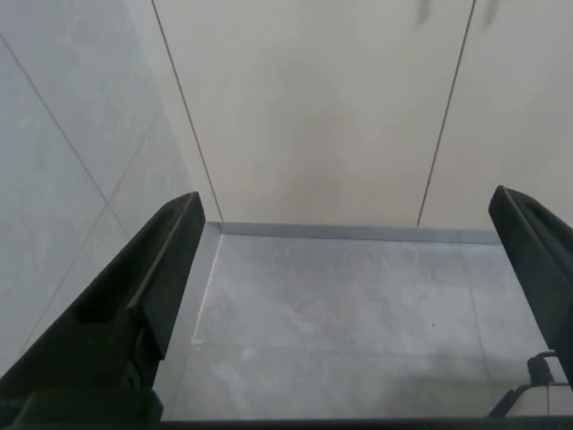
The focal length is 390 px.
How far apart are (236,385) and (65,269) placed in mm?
388

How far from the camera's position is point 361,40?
490mm

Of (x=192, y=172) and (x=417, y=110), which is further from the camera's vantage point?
(x=192, y=172)

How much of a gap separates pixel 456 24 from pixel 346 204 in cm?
34.8

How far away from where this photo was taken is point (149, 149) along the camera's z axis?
55.6cm

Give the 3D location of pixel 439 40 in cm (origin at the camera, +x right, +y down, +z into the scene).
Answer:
(19.5, -22.2, 47.9)

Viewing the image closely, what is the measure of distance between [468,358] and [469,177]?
12.90 inches

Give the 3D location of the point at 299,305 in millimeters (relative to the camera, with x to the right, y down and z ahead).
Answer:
(26, 178, 774)

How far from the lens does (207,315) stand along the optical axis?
760 mm

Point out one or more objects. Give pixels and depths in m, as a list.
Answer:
- cabinet doors (321, 108): 0.570 m

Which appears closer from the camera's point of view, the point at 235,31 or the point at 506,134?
the point at 235,31

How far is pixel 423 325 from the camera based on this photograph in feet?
2.391

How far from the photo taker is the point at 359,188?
26.96 inches

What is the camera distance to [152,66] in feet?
1.779

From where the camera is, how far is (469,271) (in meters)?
0.798

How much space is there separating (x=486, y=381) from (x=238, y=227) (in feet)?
1.865

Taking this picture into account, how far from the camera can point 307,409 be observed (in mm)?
648

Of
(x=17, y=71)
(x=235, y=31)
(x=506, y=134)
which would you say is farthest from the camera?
(x=506, y=134)
